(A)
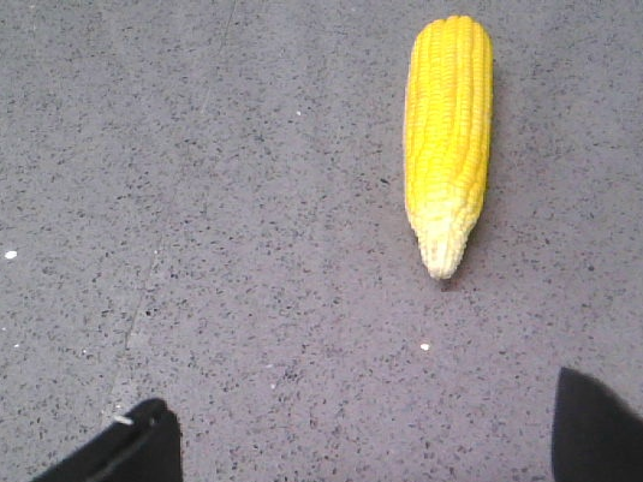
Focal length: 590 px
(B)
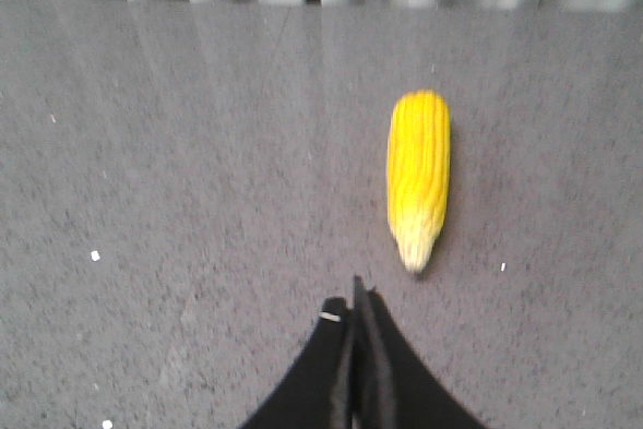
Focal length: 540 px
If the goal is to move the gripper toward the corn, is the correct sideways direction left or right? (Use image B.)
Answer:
Right
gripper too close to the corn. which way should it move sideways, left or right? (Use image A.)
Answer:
Left
